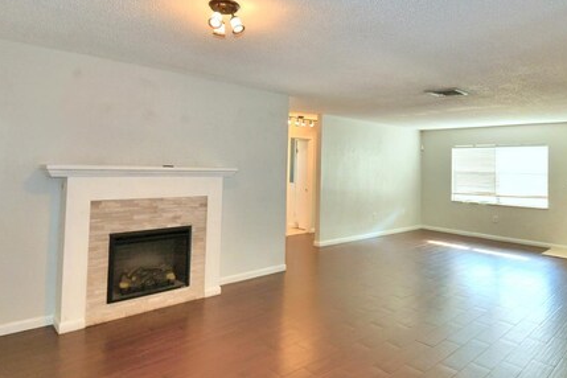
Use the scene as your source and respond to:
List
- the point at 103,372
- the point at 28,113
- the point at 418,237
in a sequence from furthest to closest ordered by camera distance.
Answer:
the point at 418,237, the point at 28,113, the point at 103,372

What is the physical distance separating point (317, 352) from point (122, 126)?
9.38 feet

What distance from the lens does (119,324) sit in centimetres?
371

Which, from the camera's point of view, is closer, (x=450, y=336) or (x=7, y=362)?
(x=7, y=362)

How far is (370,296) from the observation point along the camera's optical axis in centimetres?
456

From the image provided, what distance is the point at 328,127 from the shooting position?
7.21 metres

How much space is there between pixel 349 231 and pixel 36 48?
241 inches

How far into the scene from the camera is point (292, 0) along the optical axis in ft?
7.31

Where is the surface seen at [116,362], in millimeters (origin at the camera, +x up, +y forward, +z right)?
(-1293, 3006, -1253)

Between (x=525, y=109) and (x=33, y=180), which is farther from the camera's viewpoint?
(x=525, y=109)

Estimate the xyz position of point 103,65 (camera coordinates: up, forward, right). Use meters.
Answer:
(1.25, 3.73, -1.81)

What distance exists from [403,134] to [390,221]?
2114 millimetres

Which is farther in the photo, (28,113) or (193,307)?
(193,307)

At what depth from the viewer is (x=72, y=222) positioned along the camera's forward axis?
3513 millimetres

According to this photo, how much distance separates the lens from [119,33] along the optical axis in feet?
9.70

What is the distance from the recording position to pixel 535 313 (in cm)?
411

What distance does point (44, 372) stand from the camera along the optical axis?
2867 millimetres

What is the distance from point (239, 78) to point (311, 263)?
3.09 metres

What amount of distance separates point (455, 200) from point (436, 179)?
2.16ft

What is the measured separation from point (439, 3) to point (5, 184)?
3714 millimetres

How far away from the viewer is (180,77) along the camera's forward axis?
426cm

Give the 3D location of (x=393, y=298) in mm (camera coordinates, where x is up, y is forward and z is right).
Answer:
(-1248, 4528, 1278)

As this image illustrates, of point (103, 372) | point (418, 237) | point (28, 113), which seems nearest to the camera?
point (103, 372)
